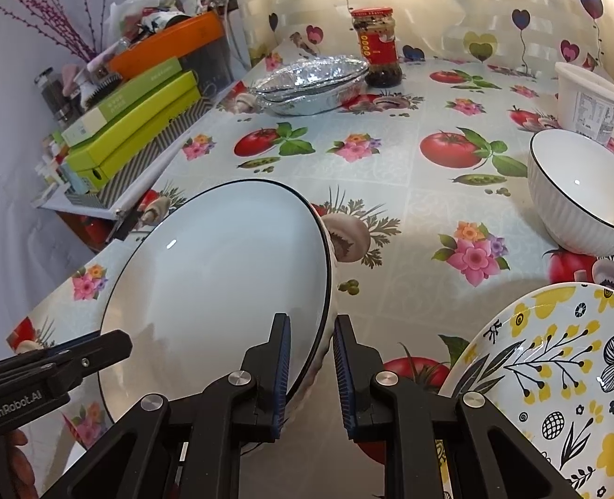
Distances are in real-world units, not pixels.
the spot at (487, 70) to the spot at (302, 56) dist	395 mm.
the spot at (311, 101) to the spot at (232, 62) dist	457 mm.
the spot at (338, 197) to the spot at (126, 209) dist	347 mm.
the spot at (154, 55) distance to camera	450 mm.
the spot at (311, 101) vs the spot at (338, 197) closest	The spot at (338, 197).
